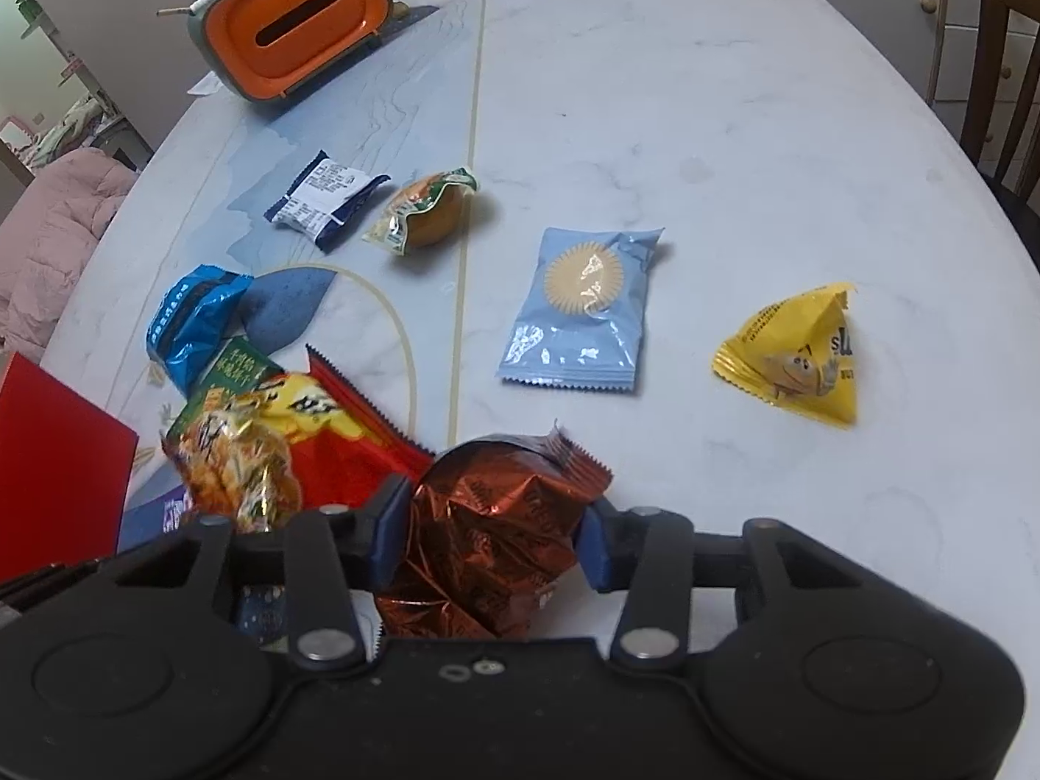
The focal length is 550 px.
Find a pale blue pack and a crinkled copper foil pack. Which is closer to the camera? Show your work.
Pale blue pack: pixel (589, 347), depth ~ 22.3 cm
Crinkled copper foil pack: pixel (500, 503), depth ~ 12.2 cm
Compare the depths: 12.2 < 22.3
Answer: crinkled copper foil pack
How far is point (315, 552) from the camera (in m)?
0.079
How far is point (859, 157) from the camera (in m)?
0.239
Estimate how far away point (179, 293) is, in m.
0.311
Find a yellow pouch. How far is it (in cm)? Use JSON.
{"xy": [790, 354], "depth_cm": 17.1}
